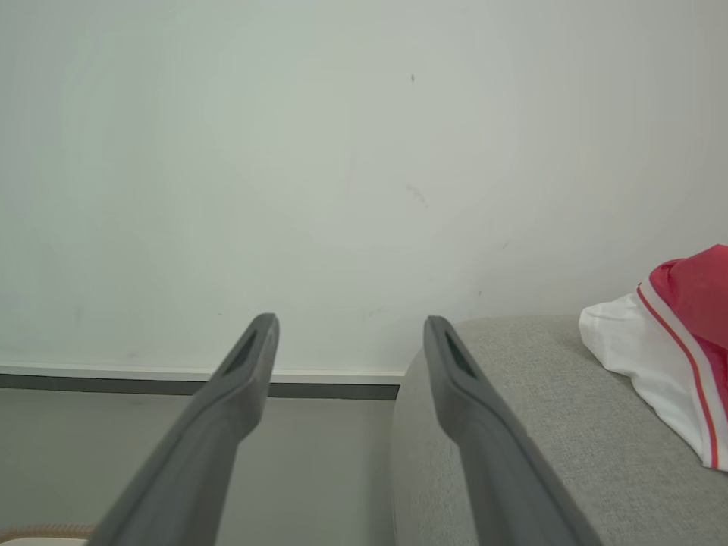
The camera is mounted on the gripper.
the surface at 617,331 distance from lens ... 30.5 cm
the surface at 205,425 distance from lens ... 6.9 cm
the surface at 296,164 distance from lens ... 57.6 cm
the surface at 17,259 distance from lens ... 63.0 cm
